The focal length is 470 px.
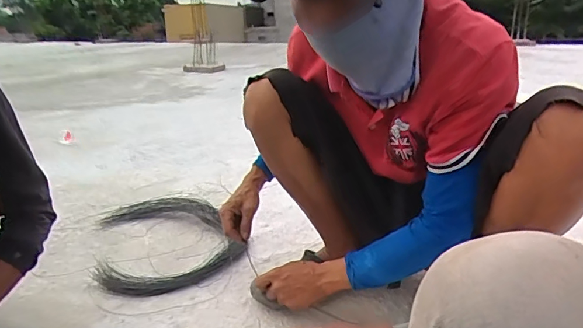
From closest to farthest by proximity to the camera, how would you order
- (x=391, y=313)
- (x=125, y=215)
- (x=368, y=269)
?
(x=368, y=269) → (x=391, y=313) → (x=125, y=215)

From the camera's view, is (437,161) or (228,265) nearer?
(437,161)

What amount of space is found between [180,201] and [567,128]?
1.115 metres

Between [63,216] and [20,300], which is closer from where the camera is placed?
[20,300]

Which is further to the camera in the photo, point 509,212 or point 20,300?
point 20,300

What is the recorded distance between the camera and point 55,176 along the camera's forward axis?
70.72 inches

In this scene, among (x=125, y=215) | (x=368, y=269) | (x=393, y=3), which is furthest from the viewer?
(x=125, y=215)

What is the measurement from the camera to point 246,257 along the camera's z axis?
1117 mm

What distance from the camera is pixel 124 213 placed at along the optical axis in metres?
1.417

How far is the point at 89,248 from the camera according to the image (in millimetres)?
1236

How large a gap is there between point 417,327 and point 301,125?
56.8 centimetres

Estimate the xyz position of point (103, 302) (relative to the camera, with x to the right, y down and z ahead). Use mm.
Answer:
(-398, 294, 990)

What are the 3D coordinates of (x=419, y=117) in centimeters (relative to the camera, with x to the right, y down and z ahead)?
(18.3, -6.7, 67.1)

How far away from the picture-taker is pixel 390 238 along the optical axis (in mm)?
763

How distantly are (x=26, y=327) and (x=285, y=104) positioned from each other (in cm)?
67.7

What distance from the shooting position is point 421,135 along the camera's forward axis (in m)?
0.688

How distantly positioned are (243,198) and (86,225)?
656 millimetres

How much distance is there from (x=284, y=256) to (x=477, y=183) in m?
0.620

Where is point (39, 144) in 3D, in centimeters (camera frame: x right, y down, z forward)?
(-128.6, -10.0, 238.3)

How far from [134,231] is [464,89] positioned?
1.026 m

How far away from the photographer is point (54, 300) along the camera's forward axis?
3.304 ft

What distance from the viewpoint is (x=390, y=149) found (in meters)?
0.734

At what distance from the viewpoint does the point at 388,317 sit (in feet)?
2.928
